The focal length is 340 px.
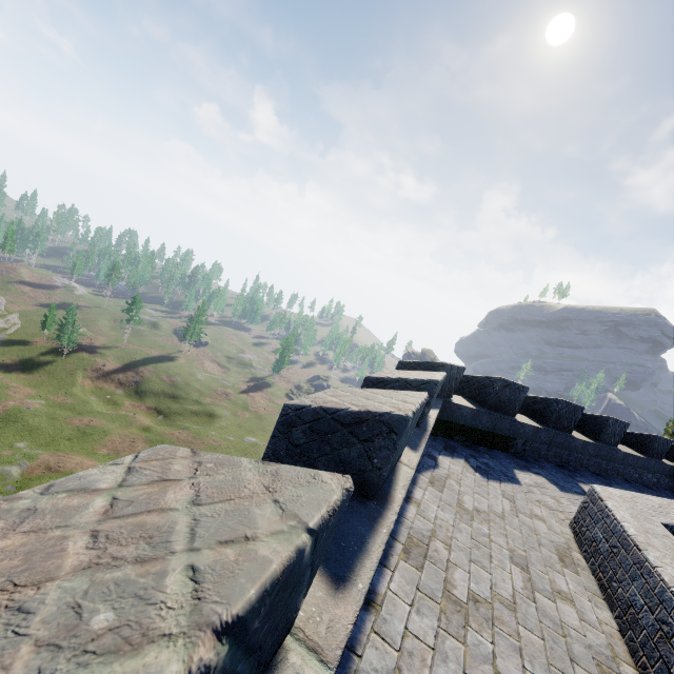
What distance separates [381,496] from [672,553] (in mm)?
4987

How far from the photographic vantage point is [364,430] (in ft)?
10.5

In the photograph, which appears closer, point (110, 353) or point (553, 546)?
point (553, 546)

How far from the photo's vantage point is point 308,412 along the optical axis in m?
3.42

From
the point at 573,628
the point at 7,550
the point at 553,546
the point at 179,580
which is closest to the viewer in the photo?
the point at 179,580

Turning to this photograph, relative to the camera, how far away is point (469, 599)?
3.98 meters

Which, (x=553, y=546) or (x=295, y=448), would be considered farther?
(x=553, y=546)

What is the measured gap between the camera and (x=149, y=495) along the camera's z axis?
1.44 meters

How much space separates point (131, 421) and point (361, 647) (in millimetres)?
58324

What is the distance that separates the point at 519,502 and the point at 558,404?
17.8 ft

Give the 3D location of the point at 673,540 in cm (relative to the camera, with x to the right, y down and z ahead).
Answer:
(544, 330, 545)

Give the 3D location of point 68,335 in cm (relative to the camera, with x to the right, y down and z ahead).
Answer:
(-4717, -28, 5931)

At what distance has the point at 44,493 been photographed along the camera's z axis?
57.1 inches

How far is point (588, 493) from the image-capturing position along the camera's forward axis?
22.4 feet

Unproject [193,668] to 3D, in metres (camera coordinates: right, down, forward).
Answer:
(-0.31, 0.71, 0.72)

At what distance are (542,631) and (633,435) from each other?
1466 centimetres

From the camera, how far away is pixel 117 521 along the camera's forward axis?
1229 mm

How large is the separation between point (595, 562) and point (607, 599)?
73cm

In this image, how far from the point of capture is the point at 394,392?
426 centimetres

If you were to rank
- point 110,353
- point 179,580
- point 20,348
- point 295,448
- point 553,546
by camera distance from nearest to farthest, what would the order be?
point 179,580, point 295,448, point 553,546, point 20,348, point 110,353

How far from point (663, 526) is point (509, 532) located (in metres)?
3.10

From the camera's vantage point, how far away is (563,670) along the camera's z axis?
11.5 feet

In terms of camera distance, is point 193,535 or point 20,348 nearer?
point 193,535
